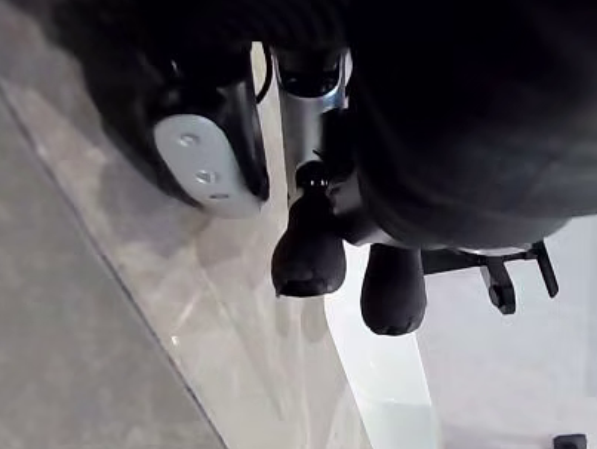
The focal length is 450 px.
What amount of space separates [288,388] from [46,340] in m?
0.081

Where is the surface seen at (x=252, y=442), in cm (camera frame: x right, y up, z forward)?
(-1.1, -5.4, 11.4)

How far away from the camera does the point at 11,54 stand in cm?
6.8

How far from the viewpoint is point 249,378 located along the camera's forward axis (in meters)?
0.122

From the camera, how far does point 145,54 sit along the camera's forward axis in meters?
0.097

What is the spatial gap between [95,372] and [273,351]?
0.065m

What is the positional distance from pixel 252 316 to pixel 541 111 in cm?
10.7

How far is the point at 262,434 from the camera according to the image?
120 millimetres

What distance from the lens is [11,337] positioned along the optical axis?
0.279 feet

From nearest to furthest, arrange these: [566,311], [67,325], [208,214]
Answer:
[67,325], [208,214], [566,311]

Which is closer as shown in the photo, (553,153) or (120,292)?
(553,153)

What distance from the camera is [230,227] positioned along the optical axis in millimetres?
135

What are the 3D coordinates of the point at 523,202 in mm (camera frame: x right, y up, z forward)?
(30, 3, 57)

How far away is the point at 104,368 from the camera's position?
3.36 inches

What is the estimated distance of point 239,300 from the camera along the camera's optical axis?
0.430ft

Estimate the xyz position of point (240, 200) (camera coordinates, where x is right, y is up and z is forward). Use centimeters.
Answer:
(-1.4, 0.6, 11.6)

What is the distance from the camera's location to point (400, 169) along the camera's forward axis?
61mm

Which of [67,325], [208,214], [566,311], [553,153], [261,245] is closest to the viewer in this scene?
[553,153]

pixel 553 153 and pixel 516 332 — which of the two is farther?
pixel 516 332

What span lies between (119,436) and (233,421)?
2.6 centimetres

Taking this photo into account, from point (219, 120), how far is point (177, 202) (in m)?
0.031

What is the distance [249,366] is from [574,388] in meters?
0.779

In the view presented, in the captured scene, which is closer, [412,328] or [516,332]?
[412,328]
